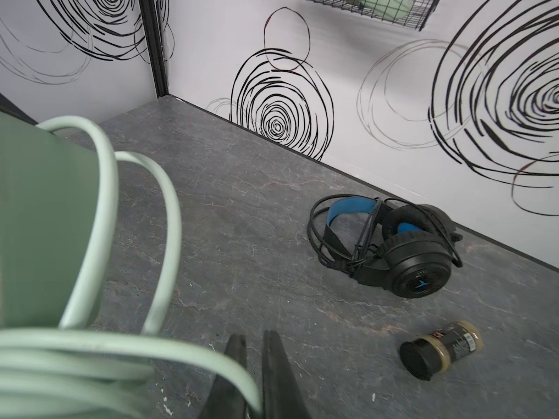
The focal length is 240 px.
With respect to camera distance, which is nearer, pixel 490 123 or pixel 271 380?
pixel 271 380

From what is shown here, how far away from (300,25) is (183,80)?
1.367 ft

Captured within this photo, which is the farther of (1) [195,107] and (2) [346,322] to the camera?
(1) [195,107]

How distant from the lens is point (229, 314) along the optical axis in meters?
0.33

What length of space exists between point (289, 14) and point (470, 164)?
46.9 cm

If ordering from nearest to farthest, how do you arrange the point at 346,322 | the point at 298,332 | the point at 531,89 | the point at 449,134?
1. the point at 298,332
2. the point at 346,322
3. the point at 531,89
4. the point at 449,134

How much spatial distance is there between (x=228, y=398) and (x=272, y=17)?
2.148 feet

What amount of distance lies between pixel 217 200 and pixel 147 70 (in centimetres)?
54.4

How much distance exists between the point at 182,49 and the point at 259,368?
31.19 inches

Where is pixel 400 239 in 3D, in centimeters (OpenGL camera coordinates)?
(17.1, -4.0, -36.7)

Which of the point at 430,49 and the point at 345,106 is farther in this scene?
the point at 345,106

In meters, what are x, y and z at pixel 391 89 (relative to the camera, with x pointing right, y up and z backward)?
(0.220, 0.227, -0.507)

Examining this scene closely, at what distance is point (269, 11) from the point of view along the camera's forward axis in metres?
0.53

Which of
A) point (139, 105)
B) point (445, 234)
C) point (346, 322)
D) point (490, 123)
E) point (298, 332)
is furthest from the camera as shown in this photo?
point (139, 105)

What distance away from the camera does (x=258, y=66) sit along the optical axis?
61.0 cm

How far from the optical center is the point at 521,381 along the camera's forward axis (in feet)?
1.18

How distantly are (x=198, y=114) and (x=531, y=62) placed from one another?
2.237ft

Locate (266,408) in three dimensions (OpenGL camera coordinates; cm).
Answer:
(-0.4, -4.7, -6.0)

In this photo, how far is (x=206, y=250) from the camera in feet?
1.29

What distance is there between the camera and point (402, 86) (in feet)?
1.63

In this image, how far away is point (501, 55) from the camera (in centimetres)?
41.6

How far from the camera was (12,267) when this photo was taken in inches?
2.61

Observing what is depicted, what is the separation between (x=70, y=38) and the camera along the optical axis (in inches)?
19.87
